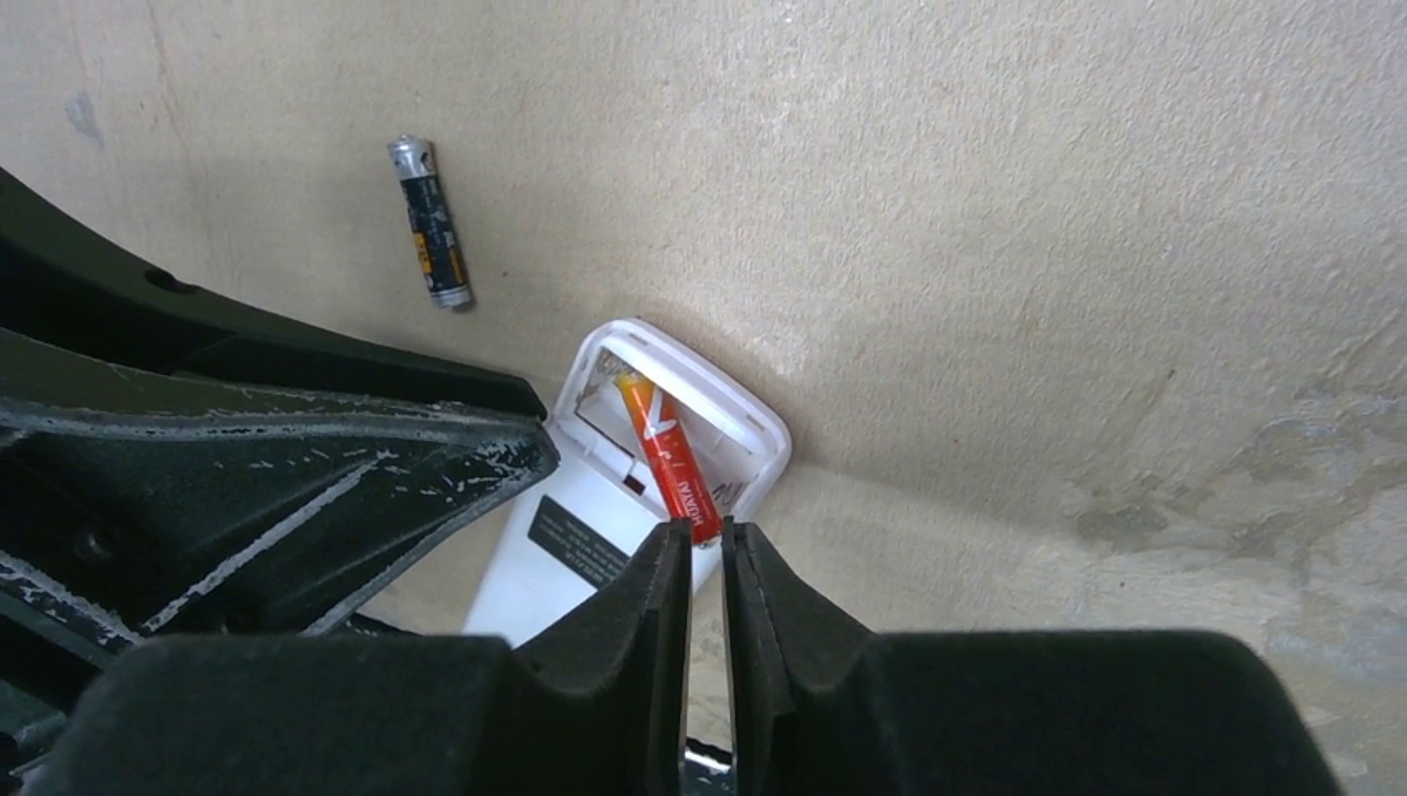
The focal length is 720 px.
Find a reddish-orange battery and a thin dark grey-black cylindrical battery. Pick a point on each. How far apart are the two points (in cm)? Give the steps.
Reddish-orange battery: pixel (661, 438), depth ≈ 16.2 cm
Thin dark grey-black cylindrical battery: pixel (432, 228), depth ≈ 18.1 cm
Gap in the image plane ≈ 7.9 cm
Depth gap = 18.1 - 16.2 = 1.9 cm
Distance = √(gap in the image plane² + depth gap²) = √(7.9² + 1.9²) = 8.1 cm
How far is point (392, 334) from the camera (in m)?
0.213
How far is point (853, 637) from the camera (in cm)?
8.5
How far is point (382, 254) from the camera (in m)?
0.202
